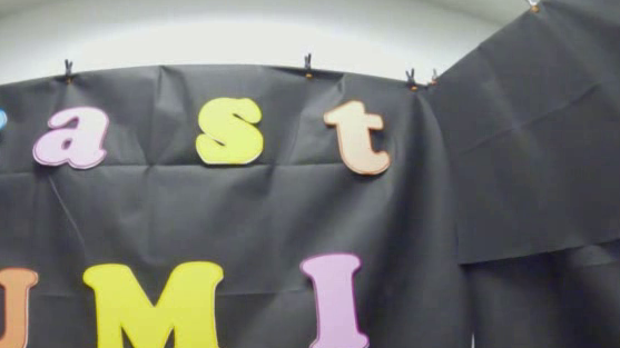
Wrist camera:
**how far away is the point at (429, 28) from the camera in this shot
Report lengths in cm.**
142.3 cm

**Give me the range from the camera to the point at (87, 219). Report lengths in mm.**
717 mm

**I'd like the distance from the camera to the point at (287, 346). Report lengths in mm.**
732 mm

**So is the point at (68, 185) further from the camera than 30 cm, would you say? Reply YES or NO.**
YES

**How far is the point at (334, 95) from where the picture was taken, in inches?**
42.6 in

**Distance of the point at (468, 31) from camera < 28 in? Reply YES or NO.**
NO

